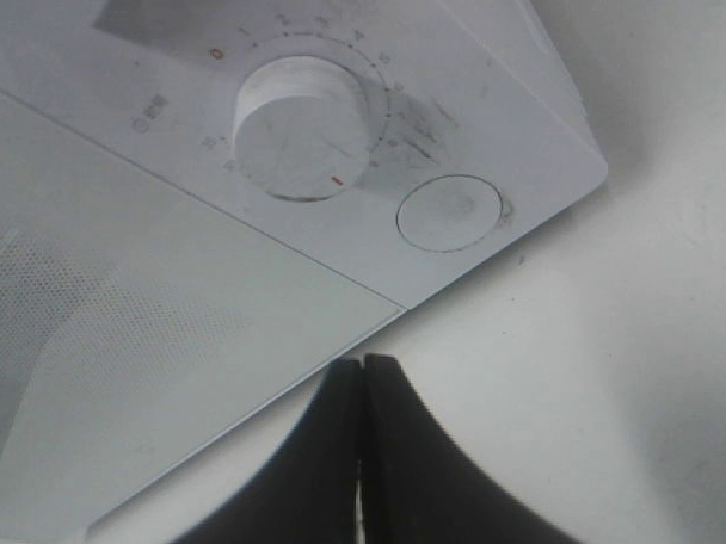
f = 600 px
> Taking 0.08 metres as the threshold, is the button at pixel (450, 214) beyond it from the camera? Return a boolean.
True
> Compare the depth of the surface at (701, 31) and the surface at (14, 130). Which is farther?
The surface at (701, 31).
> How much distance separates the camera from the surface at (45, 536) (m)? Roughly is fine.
Somewhere near 0.42 metres.
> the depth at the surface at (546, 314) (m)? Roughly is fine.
About 0.21 metres from the camera.
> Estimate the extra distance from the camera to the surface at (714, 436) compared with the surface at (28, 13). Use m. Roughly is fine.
0.03 metres.
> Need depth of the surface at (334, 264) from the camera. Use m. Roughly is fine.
0.22 metres from the camera.
